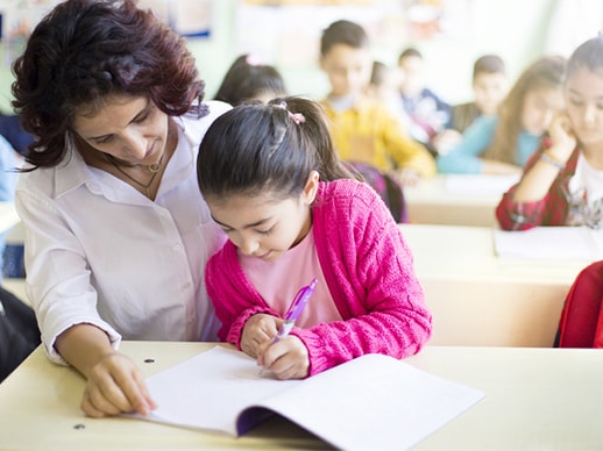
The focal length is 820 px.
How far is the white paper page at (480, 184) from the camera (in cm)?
284.8
